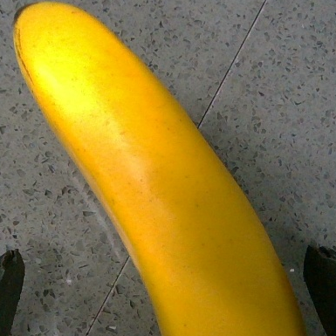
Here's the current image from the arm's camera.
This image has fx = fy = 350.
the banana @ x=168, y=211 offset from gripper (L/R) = 0.1in to the right
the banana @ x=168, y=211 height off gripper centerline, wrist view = 0.9in up
